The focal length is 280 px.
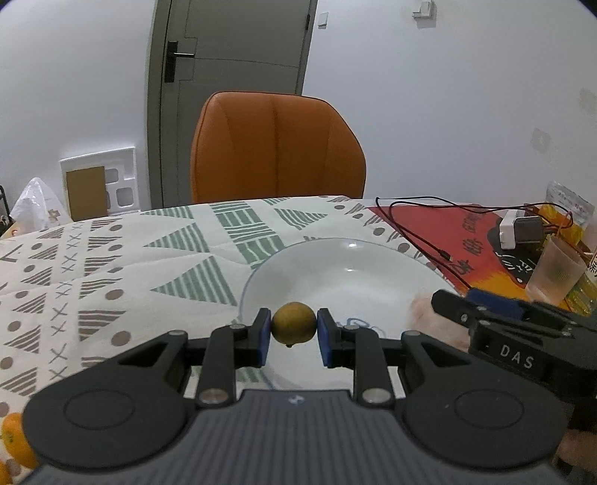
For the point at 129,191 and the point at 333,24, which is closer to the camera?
the point at 333,24

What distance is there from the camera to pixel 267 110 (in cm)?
63.0

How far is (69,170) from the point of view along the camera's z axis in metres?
1.080

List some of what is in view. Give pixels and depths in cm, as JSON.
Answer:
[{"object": "red mat", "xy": [440, 228], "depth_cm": 47.2}, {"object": "white plate", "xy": [336, 269], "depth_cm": 27.9}, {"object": "patterned tablecloth", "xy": [112, 261], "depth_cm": 25.4}]

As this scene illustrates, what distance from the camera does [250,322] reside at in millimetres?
186

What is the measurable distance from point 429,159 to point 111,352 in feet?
3.283

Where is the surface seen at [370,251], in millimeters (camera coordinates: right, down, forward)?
(78, 2, 288)

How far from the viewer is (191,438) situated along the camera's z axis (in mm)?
43

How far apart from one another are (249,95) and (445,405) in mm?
709

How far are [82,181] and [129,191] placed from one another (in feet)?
0.970

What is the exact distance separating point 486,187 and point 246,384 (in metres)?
0.840

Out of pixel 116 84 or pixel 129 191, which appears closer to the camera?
pixel 116 84

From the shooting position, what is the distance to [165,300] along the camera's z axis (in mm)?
224

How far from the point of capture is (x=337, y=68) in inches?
46.11

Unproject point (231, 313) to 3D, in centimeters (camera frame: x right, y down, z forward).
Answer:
(-5.6, 5.5, 22.9)

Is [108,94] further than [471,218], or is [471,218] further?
[108,94]

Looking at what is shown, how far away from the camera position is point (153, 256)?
0.273m

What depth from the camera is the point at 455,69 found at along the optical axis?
650 mm
